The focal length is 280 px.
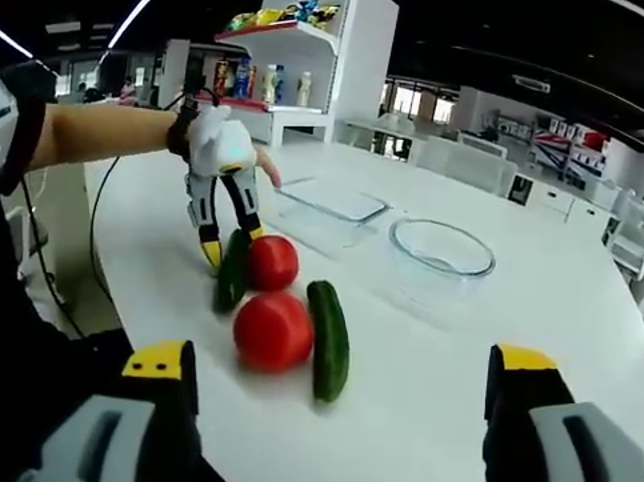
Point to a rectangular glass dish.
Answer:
(331,203)

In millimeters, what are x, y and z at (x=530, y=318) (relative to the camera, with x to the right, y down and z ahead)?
(318, 132, 338)

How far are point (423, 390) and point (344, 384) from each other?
0.274ft

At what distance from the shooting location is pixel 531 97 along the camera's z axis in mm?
4497

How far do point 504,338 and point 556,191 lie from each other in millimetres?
2179

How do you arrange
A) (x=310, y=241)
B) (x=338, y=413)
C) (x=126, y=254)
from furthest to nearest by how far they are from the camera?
(x=310, y=241) > (x=126, y=254) > (x=338, y=413)

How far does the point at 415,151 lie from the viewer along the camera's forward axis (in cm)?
238.1

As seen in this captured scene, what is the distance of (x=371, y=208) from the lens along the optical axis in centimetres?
52.9

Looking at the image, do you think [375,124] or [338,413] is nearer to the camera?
[338,413]

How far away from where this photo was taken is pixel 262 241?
0.35 m

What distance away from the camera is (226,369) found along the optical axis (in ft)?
0.79

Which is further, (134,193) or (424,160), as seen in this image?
(424,160)

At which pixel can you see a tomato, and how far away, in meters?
(274,261), 0.337 meters

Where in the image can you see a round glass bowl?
[442,246]

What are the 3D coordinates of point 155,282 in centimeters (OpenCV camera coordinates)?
(-21.9, 6.0, 32.2)

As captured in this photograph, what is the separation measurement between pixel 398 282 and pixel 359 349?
14.7 centimetres

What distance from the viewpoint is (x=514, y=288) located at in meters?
0.41

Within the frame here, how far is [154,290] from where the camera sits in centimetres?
30.9

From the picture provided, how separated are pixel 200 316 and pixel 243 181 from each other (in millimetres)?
183

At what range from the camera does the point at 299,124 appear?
3.836 feet
